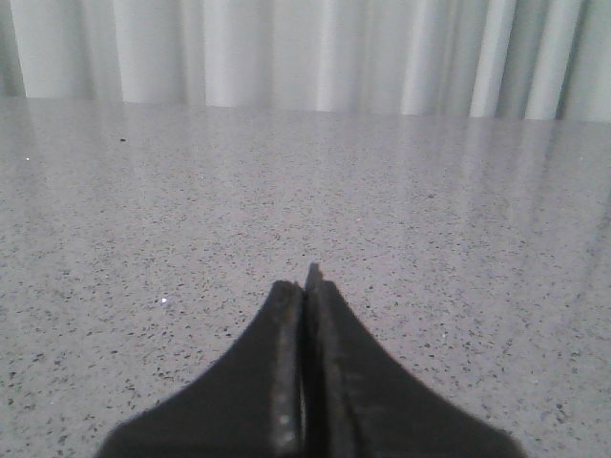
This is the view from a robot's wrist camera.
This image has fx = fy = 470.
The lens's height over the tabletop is 15.6 cm.
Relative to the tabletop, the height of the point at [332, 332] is 9.8 cm.
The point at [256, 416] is 10.5 cm above the tabletop.
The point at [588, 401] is 0.0 cm above the tabletop.
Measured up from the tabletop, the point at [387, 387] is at 10.2 cm.
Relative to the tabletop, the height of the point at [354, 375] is 10.1 cm.
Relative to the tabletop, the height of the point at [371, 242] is 0.0 cm.
